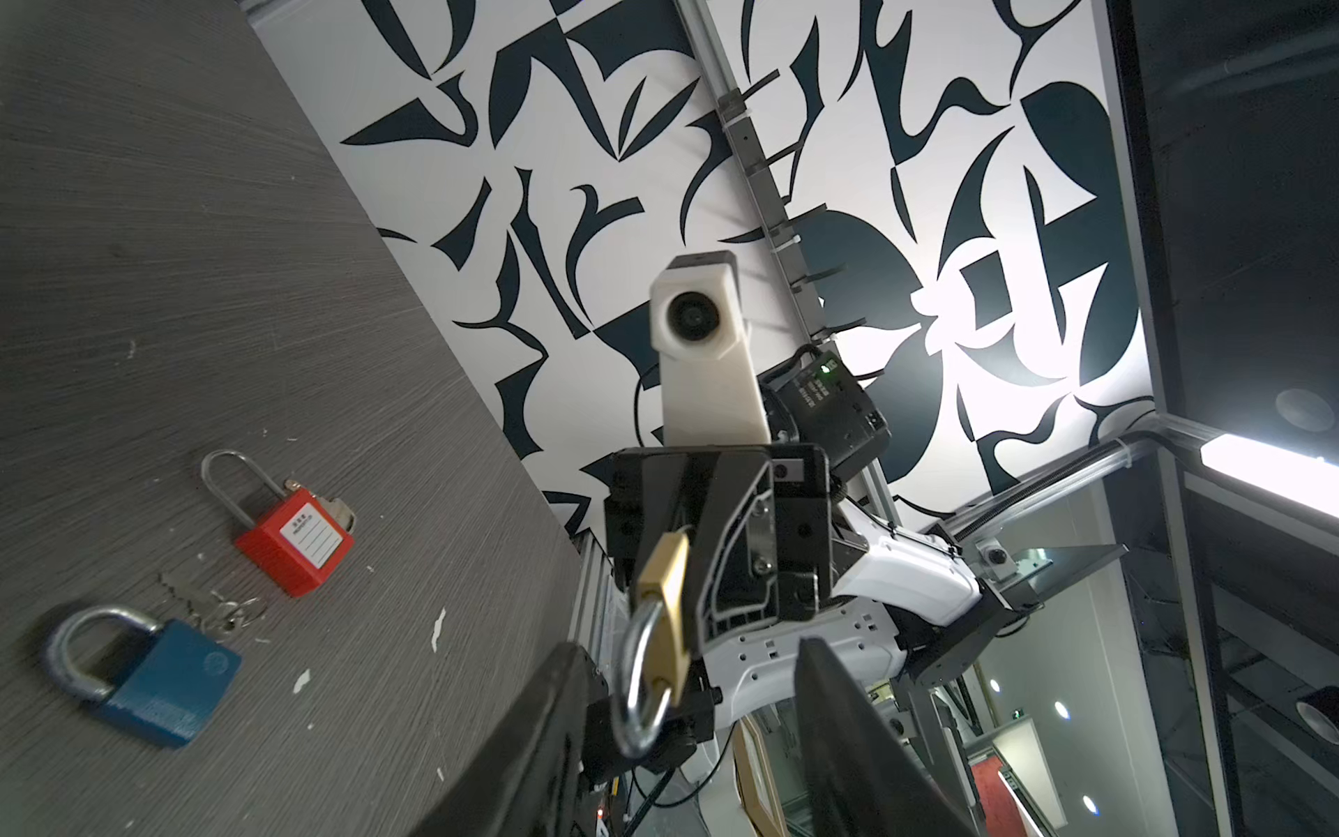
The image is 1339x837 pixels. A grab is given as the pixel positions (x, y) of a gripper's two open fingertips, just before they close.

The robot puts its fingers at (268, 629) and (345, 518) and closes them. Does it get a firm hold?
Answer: Yes

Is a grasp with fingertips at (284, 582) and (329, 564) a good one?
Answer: No

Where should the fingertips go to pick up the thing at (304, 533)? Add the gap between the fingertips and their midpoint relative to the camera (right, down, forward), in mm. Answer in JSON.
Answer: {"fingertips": [[221, 590], [321, 493]], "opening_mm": 85, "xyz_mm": [-241, 74, 276]}

